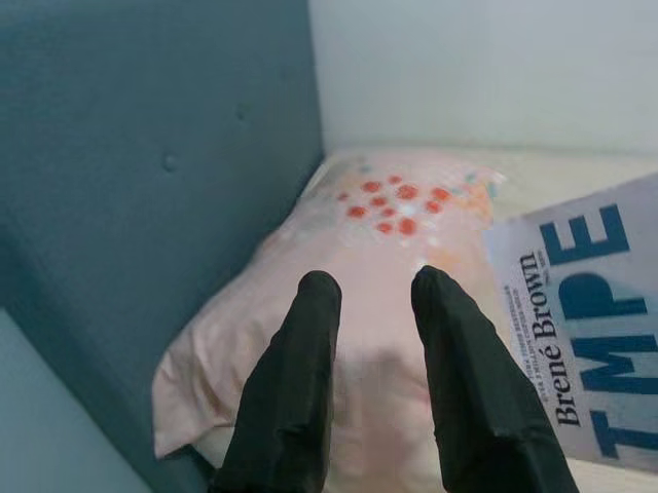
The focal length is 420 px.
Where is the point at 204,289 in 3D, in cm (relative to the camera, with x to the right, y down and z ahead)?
(-19.9, 6.5, 64.8)

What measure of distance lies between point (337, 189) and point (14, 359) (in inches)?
19.59

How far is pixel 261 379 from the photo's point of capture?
6.8 centimetres

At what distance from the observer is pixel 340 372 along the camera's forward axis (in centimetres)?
45.6

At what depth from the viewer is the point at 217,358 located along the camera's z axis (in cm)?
51.2

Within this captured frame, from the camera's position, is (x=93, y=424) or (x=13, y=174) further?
(x=93, y=424)

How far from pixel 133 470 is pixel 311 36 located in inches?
38.08

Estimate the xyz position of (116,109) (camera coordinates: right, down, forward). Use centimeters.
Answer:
(-23.8, -15.1, 45.7)

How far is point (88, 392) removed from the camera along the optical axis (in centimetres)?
52.0

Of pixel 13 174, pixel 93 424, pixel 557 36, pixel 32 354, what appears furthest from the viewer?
pixel 557 36

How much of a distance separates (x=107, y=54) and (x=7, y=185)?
0.179 meters

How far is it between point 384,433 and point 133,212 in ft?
1.256

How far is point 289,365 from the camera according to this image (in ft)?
0.226

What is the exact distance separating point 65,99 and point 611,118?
1.083 meters

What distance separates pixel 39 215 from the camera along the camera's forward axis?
38.2 cm

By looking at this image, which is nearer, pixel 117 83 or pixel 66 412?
pixel 117 83

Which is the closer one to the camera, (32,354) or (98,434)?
(32,354)

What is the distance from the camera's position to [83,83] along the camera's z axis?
41.6 cm

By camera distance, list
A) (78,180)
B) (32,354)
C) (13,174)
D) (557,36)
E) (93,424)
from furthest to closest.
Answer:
(557,36) > (93,424) > (32,354) > (78,180) > (13,174)

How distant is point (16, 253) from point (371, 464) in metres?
0.419

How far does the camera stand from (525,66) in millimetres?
956

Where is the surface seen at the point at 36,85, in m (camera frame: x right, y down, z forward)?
(-0.264, -0.144, 0.370)

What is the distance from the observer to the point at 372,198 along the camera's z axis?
66.2 centimetres
